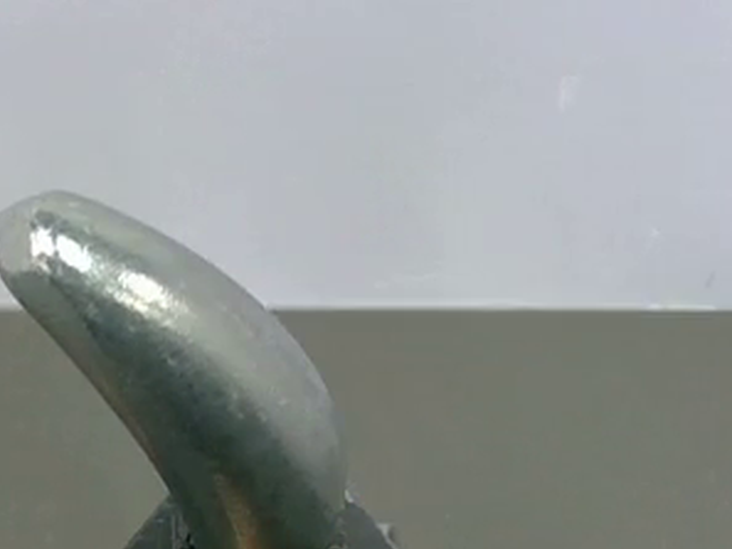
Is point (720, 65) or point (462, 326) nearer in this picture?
point (720, 65)

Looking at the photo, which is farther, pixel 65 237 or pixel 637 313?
pixel 637 313

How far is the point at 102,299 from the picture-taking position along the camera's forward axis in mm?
81

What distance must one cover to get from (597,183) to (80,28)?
13.02 inches

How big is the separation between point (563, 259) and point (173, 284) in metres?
0.60

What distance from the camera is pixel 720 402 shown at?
0.66 meters

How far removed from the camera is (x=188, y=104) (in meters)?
0.52

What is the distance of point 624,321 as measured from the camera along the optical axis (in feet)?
2.31

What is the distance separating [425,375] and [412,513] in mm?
111

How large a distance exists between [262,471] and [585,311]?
0.63m

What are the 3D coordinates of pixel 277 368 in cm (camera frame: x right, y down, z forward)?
(-0.9, 0.9, 9.5)

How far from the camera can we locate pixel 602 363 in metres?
0.66

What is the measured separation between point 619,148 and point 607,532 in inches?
9.13

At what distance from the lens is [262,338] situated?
0.10 m

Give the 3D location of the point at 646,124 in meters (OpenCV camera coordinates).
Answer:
(0.166, -0.088, 0.609)

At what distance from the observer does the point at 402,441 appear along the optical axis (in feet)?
1.85

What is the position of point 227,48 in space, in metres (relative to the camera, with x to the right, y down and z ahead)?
(-0.072, -0.116, 0.506)

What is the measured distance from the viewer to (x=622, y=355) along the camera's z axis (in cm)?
67.2

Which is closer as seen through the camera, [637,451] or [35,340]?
[35,340]

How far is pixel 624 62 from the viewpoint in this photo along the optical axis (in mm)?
574

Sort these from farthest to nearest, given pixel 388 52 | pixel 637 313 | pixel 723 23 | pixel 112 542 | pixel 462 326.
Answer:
pixel 637 313
pixel 462 326
pixel 723 23
pixel 388 52
pixel 112 542

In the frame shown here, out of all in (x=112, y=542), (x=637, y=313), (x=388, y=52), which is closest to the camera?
(x=112, y=542)

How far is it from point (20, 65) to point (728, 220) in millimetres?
466
